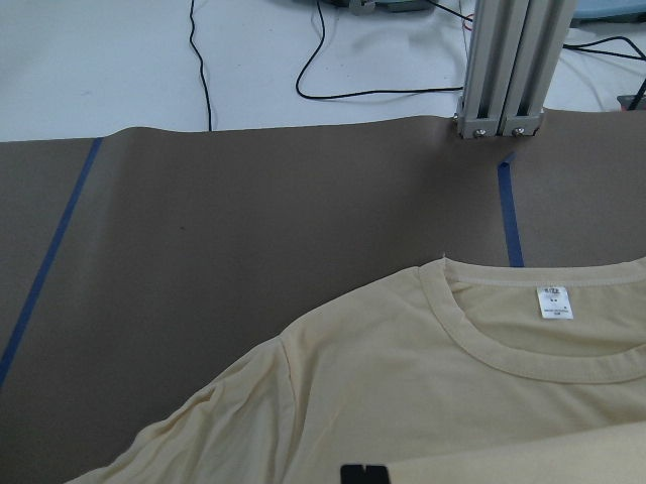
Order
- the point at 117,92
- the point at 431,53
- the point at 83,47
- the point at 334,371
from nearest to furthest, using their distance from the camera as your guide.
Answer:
1. the point at 334,371
2. the point at 431,53
3. the point at 117,92
4. the point at 83,47

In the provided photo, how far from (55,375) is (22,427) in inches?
1.57

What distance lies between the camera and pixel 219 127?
62.8cm

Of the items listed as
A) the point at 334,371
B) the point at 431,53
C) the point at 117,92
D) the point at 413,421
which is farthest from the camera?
the point at 117,92

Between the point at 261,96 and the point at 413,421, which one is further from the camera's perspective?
the point at 261,96

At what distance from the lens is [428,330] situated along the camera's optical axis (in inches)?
13.13

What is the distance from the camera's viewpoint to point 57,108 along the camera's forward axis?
69.6 cm

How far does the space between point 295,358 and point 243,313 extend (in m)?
0.058

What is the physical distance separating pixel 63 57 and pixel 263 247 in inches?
24.09

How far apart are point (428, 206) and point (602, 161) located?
149mm

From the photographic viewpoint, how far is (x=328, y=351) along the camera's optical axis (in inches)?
13.27

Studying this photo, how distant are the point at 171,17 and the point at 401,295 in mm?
677

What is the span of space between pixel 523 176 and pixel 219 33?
554 mm

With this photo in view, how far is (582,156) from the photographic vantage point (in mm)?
393

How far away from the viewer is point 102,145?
484mm

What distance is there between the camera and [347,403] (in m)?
0.316

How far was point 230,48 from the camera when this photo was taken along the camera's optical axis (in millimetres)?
715

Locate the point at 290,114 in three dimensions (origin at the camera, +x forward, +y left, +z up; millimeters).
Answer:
(623, 46, 168)

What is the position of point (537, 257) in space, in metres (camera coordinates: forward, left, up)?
(0.352, -0.161, -0.013)

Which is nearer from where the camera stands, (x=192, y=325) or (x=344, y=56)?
(x=192, y=325)

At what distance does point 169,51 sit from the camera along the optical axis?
73.1 cm

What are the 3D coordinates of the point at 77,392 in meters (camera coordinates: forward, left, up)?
(0.348, 0.184, -0.114)
